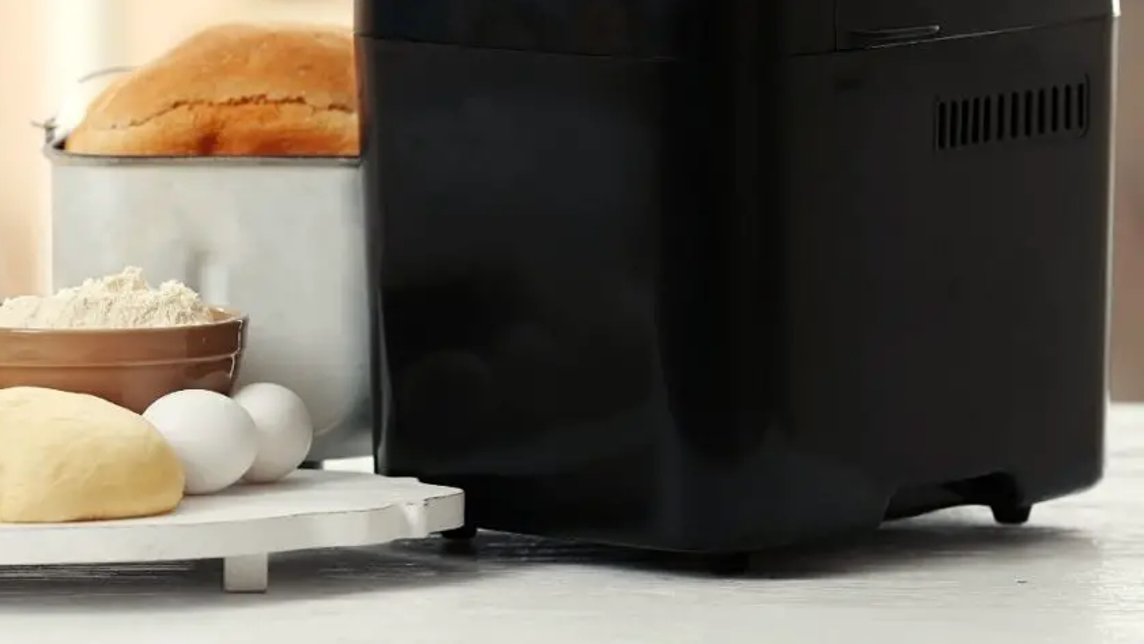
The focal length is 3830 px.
Q1. Give me the depth of the brown ceramic bowl at (97, 356).
A1. 1.75 m

